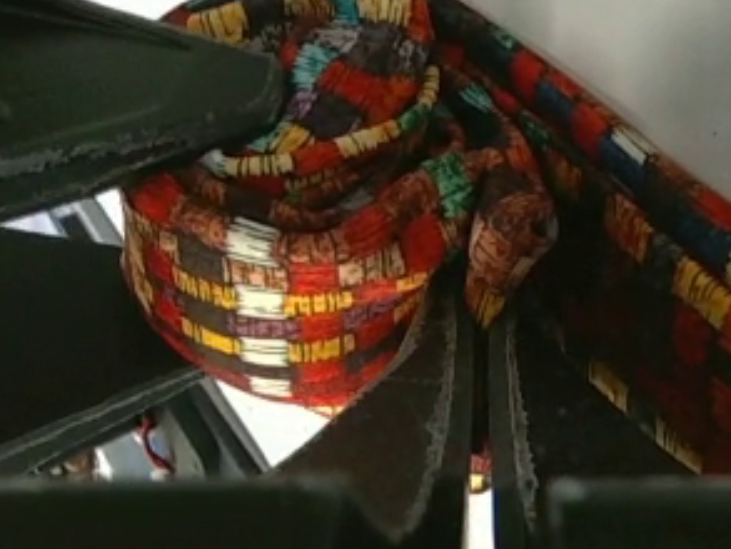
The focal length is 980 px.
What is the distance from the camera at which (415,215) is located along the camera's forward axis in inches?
5.16

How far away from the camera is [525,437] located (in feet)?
0.28

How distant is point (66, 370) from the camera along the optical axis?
16.2 cm

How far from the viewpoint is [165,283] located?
0.14m

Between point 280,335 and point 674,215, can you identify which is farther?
point 280,335

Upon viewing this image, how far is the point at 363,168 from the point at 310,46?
0.02 meters

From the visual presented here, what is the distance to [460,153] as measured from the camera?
0.14 m

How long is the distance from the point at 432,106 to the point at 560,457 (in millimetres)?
72

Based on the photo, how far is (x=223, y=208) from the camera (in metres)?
0.13

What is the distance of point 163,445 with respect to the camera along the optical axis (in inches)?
19.89

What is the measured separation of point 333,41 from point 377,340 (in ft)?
0.15

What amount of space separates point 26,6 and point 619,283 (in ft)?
0.29

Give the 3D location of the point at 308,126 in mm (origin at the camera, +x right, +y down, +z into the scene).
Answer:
(-8, -21, 139)

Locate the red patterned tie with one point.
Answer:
[293,250]

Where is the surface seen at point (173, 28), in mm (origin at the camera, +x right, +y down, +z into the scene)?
(-27, -35, 138)

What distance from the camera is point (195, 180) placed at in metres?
0.14

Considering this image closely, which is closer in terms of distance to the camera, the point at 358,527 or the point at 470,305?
the point at 358,527

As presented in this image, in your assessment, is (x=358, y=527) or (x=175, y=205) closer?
(x=358, y=527)
